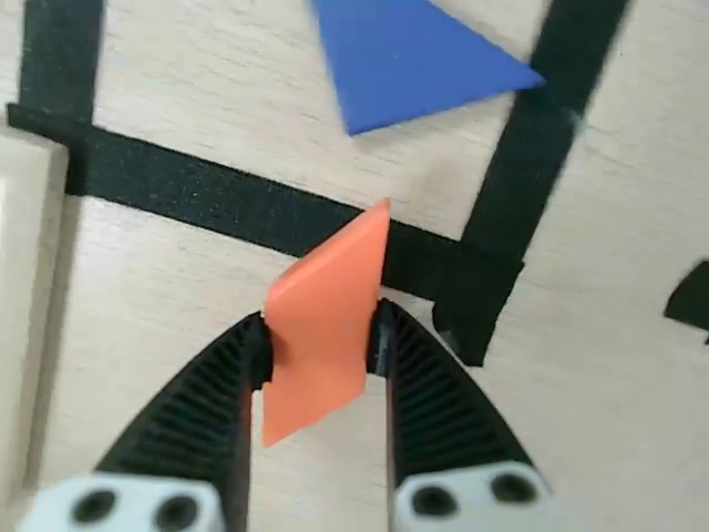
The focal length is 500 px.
Prompt: What distance separates the spot at pixel (545, 131) from the camera?
Response: 12.7 cm

Prompt: Between the spot at pixel (185, 464) and the spot at pixel (566, 480), what's closest to the camera?
Response: the spot at pixel (185, 464)

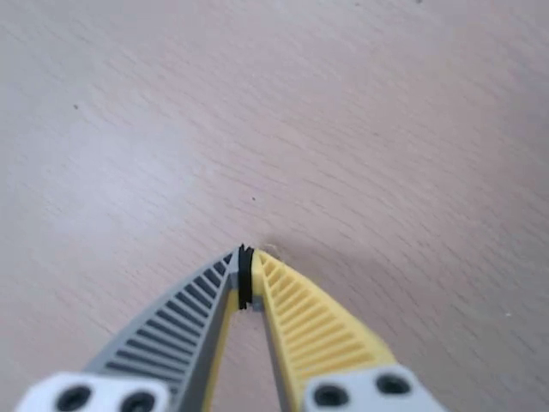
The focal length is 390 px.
Prompt: What distance separates the spot at pixel (526, 73) from the camera?
Response: 11.7 cm

Prompt: Between the spot at pixel (290, 368) and the spot at pixel (360, 111), what's closest to the camera?
Response: the spot at pixel (290, 368)

